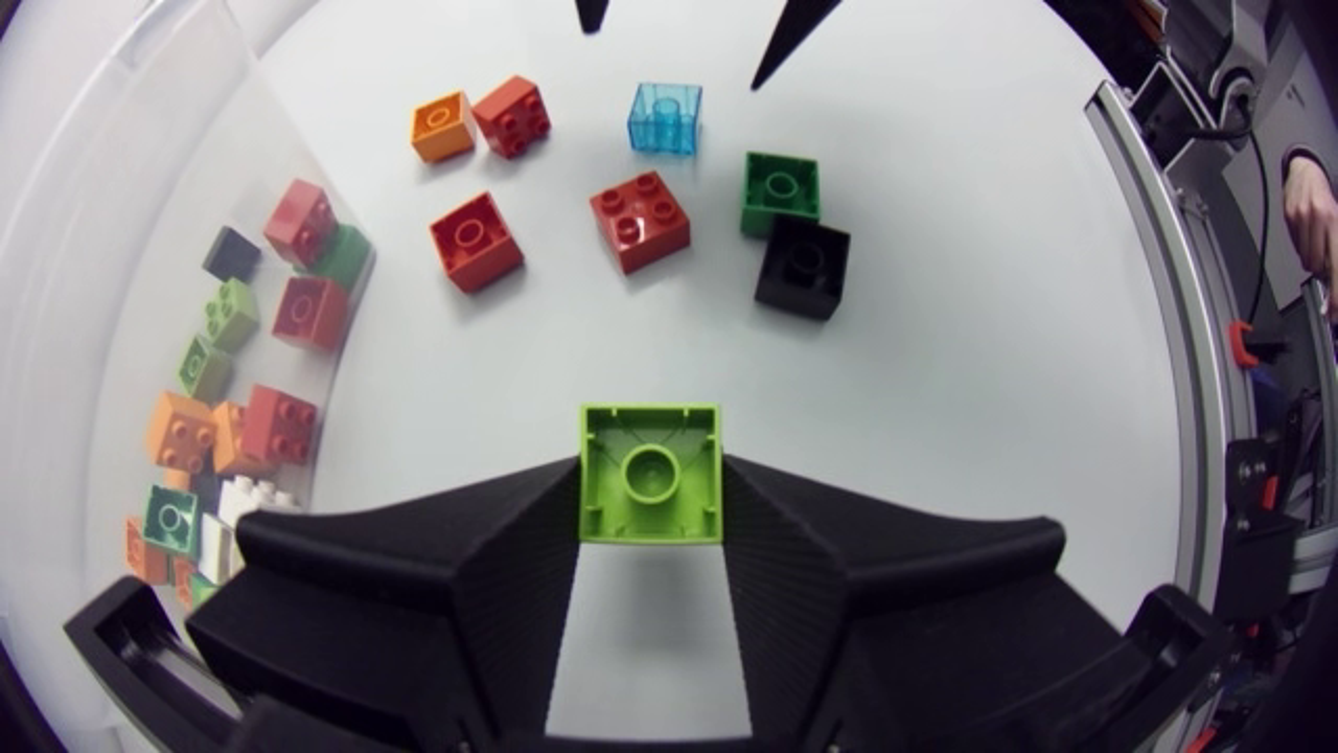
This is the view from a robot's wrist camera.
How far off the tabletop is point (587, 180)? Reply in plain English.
It's 0.0 inches up.
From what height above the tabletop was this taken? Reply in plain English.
It's 6.9 inches up.
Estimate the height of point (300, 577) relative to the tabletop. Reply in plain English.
It's 5.4 inches up.
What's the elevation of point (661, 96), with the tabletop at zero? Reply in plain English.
It's 0.8 inches up.
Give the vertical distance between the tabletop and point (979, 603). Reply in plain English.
It's 5.2 inches up.
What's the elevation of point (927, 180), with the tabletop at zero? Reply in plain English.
It's 0.0 inches up.
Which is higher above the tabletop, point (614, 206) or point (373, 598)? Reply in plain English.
Point (373, 598) is higher.
